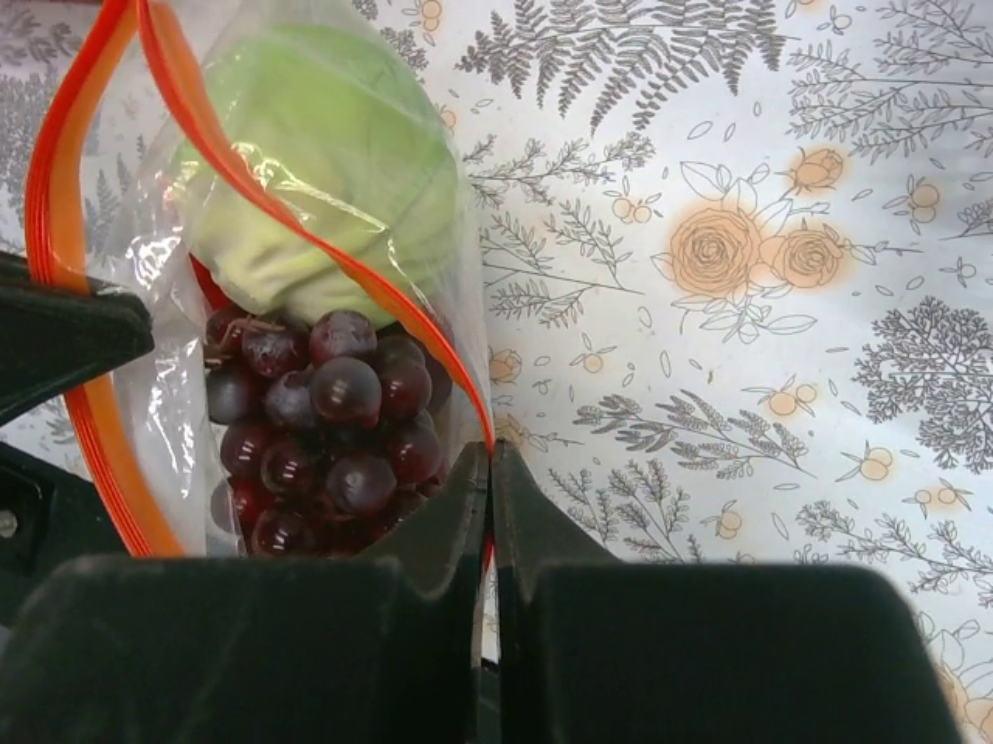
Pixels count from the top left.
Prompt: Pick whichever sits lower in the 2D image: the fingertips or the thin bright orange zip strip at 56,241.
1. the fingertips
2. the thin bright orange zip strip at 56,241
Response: 1

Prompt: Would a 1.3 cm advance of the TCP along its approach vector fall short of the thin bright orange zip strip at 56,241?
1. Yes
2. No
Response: 1

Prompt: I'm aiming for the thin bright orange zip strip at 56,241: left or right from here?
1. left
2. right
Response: 1

